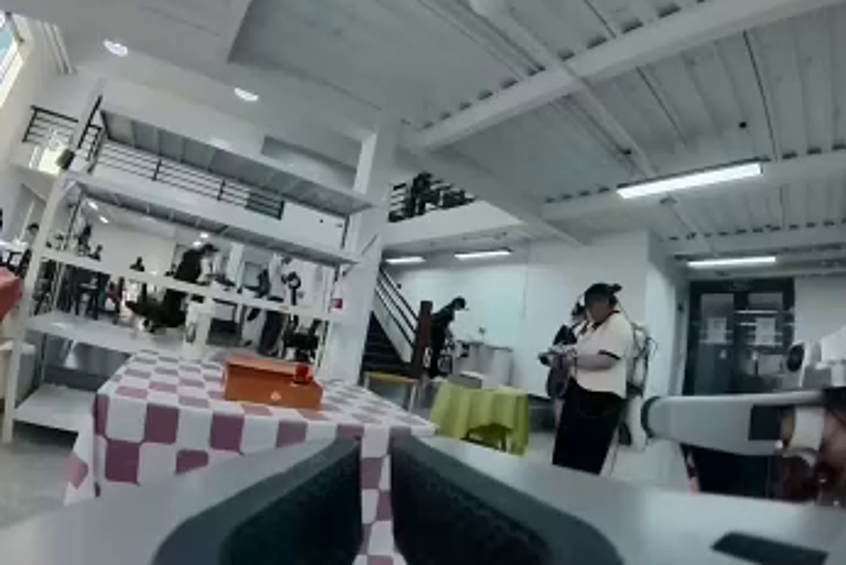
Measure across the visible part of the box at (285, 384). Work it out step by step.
True size ≈ 22.8 cm
Opposite edges: (226, 376), (321, 389)
Size in the image = √((321 - 226)² + (389 - 376)²) = 96 px
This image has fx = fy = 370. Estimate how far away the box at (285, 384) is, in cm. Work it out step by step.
Depth = focal length × true size / size in the image = 370 × 22.8 / 96 = 87.9 cm
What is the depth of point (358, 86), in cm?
289.1
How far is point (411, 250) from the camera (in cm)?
628.7
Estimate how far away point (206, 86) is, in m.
6.463
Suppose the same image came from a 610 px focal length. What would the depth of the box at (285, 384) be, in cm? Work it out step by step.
Depth = focal length × true size / size in the image = 610 × 22.8 / 96 = 144.9 cm
